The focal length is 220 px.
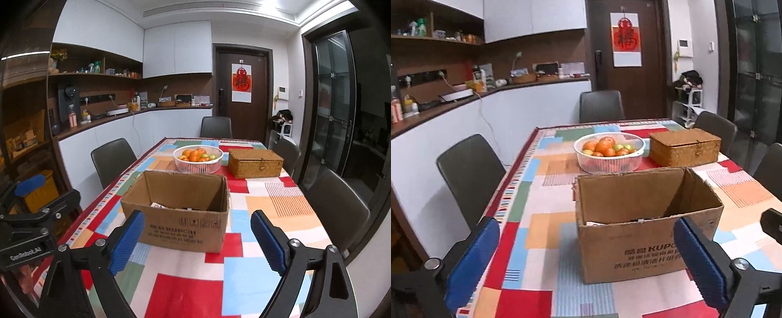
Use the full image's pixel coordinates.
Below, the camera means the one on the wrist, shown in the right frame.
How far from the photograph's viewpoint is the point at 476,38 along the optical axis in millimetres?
1823

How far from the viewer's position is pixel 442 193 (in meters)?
1.006

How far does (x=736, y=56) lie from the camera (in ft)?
4.970

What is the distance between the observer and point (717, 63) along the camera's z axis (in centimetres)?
173.2

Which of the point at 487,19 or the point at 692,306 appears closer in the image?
the point at 692,306

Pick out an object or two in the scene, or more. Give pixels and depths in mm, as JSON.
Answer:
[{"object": "patchwork tablecloth", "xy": [554, 271], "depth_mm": 387}, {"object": "open cardboard box", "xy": [646, 231], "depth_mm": 296}, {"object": "closed wicker box", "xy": [684, 146], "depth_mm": 690}, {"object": "counter", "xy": [466, 103], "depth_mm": 1328}]

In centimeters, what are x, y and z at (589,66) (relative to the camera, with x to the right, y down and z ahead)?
(3.6, -100.0, 221.7)

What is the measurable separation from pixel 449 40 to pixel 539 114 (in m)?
1.141

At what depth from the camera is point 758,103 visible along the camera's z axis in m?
1.388

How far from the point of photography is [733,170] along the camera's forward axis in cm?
67.6

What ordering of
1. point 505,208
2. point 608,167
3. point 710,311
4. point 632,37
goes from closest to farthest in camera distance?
point 710,311, point 505,208, point 608,167, point 632,37

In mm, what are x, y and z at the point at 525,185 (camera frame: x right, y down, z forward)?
(-199, 88, 692)

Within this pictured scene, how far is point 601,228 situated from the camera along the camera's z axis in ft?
0.952

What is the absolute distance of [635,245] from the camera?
1.008 feet

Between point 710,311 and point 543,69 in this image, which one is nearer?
point 710,311

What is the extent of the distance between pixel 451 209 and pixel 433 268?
1.261 meters

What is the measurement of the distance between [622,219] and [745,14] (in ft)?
6.640

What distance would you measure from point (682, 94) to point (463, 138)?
220.3 centimetres
